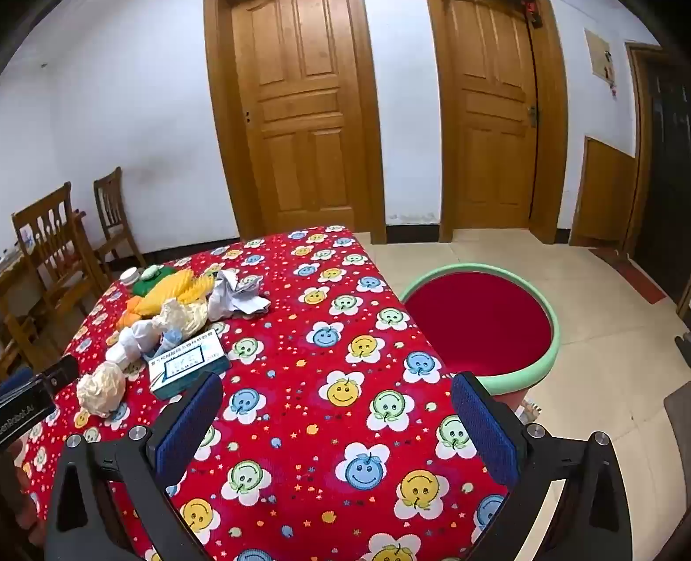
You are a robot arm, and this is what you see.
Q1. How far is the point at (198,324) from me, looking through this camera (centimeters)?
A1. 27.7

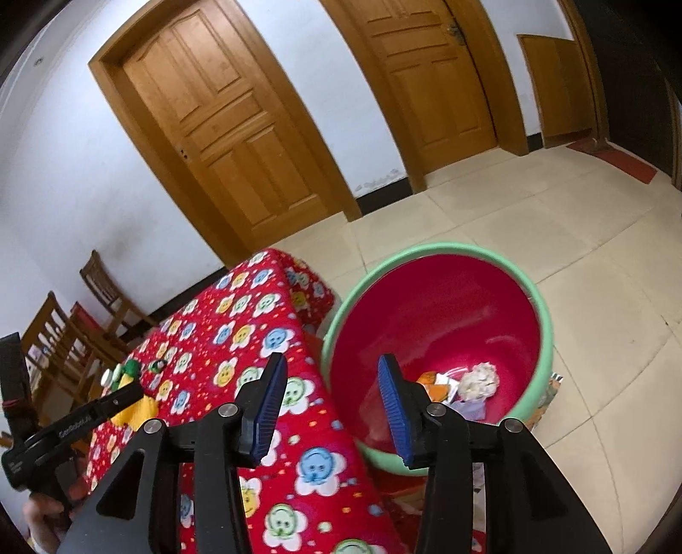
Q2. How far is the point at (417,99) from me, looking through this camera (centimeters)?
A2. 128.5

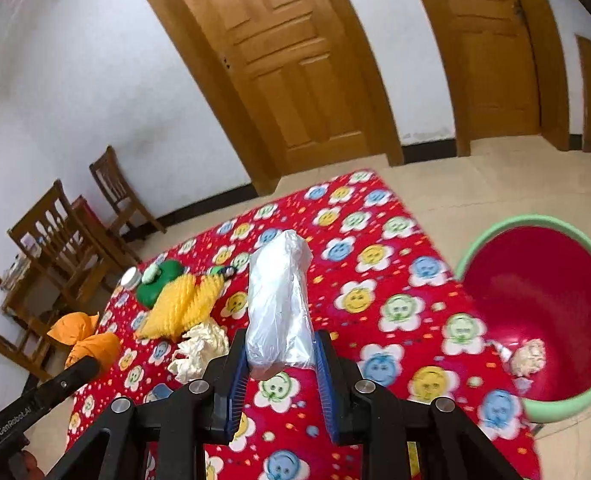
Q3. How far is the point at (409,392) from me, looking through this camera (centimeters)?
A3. 15.1

